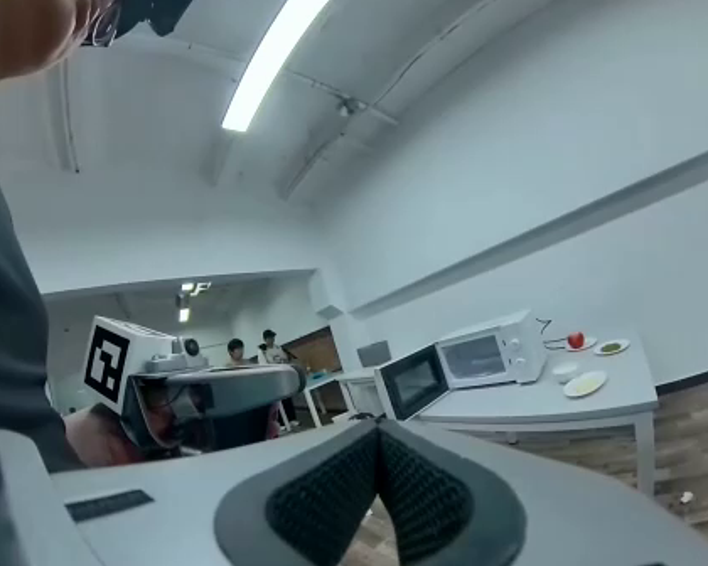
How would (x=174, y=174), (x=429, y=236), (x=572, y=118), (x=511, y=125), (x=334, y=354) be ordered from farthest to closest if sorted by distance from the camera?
(x=334, y=354)
(x=174, y=174)
(x=429, y=236)
(x=511, y=125)
(x=572, y=118)

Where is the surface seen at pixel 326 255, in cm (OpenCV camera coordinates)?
(-38.4, -38.3, 351.3)

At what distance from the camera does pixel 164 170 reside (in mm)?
2496

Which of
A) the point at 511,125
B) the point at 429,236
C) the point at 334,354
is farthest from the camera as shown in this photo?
the point at 334,354

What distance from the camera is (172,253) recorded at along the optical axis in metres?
2.364

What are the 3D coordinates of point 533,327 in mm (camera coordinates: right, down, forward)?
(775, 189, 936)

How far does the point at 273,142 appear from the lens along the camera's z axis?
266.9cm

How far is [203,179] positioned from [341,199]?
170.2 centimetres

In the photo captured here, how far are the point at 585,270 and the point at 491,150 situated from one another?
46.49 inches

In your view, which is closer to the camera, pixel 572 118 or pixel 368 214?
pixel 572 118

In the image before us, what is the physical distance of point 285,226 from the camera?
3282 mm

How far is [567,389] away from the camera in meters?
0.605

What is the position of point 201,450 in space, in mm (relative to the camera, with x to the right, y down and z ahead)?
(-129, 135, 173)

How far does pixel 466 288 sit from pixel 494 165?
1.094m

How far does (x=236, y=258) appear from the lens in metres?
2.766

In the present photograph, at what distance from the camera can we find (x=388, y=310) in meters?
2.946

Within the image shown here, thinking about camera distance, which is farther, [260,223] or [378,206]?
[260,223]

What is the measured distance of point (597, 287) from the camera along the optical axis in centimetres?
135.2

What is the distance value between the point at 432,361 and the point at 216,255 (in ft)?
8.158

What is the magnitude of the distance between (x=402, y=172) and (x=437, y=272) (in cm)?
107.4

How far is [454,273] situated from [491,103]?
5.020 ft

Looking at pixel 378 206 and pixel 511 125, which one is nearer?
pixel 511 125

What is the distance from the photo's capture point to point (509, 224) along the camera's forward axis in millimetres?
1722
